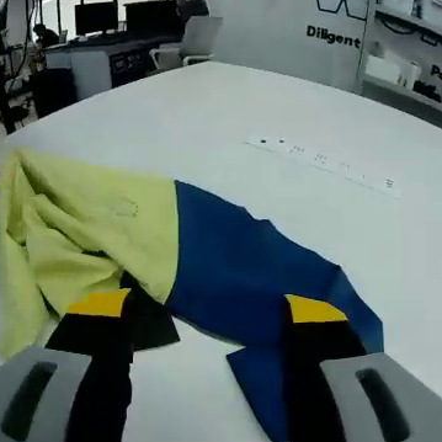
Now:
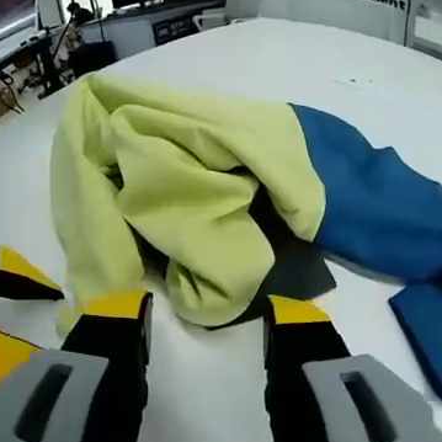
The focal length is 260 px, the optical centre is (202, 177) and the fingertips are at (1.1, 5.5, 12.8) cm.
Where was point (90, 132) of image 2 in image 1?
[15, 208]
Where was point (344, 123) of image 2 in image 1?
[222, 202]
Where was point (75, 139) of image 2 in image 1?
[3, 218]
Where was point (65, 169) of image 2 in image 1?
out of view
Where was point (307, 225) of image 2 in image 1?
[158, 293]
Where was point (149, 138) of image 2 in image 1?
[45, 229]
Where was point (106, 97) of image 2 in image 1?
[30, 174]
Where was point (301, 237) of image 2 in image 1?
[155, 300]
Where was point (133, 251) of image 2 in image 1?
[40, 302]
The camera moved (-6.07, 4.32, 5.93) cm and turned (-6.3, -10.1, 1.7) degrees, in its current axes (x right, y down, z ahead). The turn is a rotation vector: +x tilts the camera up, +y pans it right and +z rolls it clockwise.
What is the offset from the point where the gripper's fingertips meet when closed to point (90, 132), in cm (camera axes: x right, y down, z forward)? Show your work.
Match in image 1: (15, 208)
Lens distortion: too large to triangulate
Estimated depth ≈ 16.9 cm
Right of the camera ≈ -7.9 cm
Down from the camera ≈ -3.2 cm
Offset = (right, down, depth) − fingertips = (-7.9, -3.2, 16.9) − (1.1, 5.5, 12.8) = (-9.0, -8.7, 4.1) cm
Would the fingertips close on that exact spot? no
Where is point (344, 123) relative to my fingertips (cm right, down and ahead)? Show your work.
Match in image 1: (222, 202)
Lens distortion: too large to triangulate
Estimated depth ≈ 21.9 cm
Right of the camera ≈ 13.6 cm
Down from the camera ≈ -5.1 cm
Offset = (right, down, depth) − fingertips = (13.6, -5.1, 21.9) − (1.1, 5.5, 12.8) = (12.5, -10.6, 9.1) cm
Would the fingertips close on that exact spot? no
